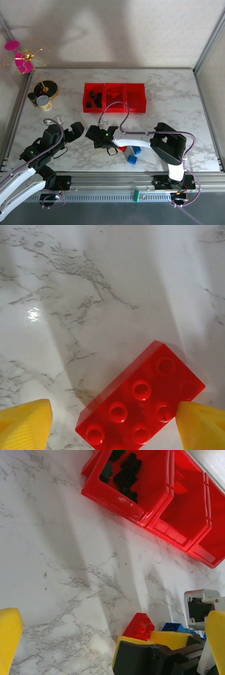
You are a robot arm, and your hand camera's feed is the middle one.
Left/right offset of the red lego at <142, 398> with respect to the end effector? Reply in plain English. 1.4 cm to the right to line up with the red lego at <142, 398>.
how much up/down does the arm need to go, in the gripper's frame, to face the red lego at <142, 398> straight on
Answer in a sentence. Move 0.7 cm up.
